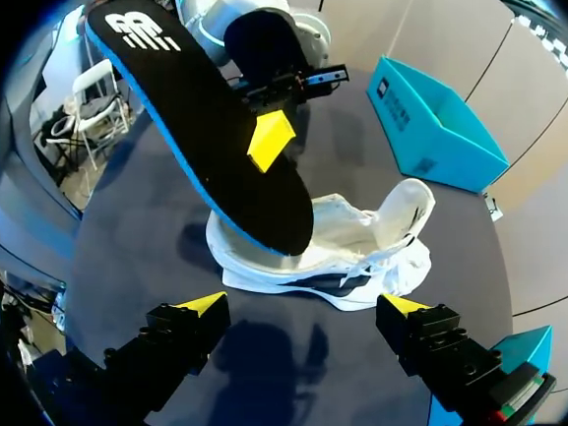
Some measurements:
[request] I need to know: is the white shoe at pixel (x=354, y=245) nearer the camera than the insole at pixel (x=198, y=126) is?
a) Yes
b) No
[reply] b
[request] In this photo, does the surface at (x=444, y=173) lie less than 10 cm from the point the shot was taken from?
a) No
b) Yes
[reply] a
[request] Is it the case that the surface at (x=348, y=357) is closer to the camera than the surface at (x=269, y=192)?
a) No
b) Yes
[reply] a
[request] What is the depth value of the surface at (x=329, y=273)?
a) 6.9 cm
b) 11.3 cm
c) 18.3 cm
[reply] c
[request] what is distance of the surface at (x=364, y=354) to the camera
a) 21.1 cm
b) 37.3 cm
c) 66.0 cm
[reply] a
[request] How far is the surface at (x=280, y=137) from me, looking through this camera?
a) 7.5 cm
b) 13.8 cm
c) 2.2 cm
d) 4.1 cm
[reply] b
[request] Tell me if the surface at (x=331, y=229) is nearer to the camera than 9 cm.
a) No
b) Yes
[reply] a
